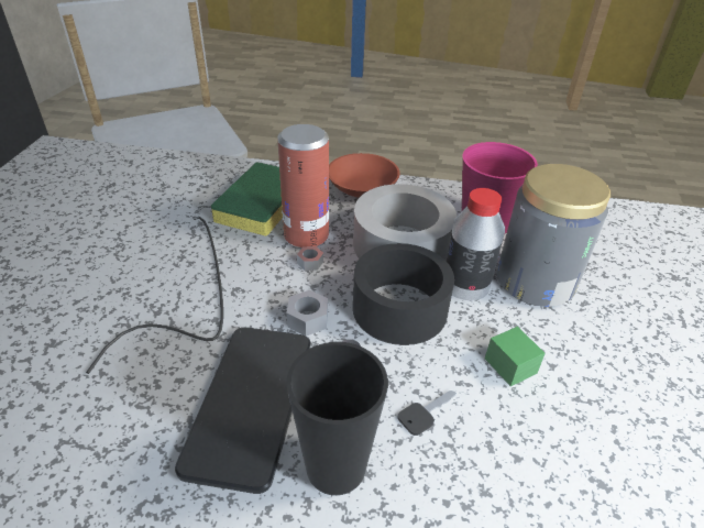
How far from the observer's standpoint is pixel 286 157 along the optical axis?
21.85 inches

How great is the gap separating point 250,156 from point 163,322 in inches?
87.72

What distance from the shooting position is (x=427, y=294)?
1.891ft

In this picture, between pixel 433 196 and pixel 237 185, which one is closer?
pixel 433 196

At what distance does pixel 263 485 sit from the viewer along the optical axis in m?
0.40

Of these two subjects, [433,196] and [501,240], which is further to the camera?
[433,196]

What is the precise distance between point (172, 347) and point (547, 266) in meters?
0.37

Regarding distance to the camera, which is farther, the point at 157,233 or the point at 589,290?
the point at 157,233

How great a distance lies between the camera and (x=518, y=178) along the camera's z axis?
0.59m

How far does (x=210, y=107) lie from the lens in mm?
2018

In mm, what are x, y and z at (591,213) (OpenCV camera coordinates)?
(217, -45, 492)

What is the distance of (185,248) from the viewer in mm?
626

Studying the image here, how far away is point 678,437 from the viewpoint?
0.45 metres

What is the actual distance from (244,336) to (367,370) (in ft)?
0.58

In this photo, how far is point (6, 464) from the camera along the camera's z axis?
419 millimetres

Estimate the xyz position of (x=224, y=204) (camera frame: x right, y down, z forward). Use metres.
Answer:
(-0.152, -0.072, 0.650)

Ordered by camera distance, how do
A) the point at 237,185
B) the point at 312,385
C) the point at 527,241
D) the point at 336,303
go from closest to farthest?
the point at 312,385 < the point at 527,241 < the point at 336,303 < the point at 237,185

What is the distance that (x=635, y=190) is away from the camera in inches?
99.34

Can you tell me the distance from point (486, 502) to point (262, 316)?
0.27 metres

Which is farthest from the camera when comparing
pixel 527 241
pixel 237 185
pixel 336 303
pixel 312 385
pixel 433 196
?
pixel 237 185

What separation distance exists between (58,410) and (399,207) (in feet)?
1.34

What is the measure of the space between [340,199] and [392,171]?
0.274ft

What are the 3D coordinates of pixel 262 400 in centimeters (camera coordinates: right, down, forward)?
(-7.6, 11.6, 46.0)
